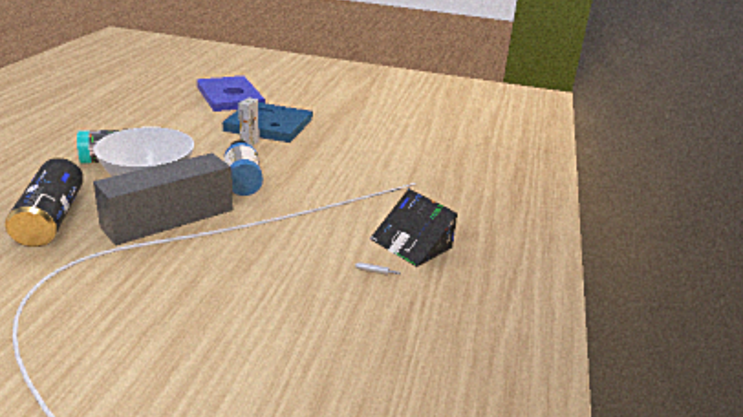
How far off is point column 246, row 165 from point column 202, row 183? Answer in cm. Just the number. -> 8.0
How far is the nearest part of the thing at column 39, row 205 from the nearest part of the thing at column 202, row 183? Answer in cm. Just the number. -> 3.5
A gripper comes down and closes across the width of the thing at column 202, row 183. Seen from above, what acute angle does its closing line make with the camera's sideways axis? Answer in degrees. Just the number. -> 48
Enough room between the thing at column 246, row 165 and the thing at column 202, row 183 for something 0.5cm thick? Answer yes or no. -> Yes
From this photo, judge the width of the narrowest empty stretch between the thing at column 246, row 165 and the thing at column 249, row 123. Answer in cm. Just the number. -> 5.4
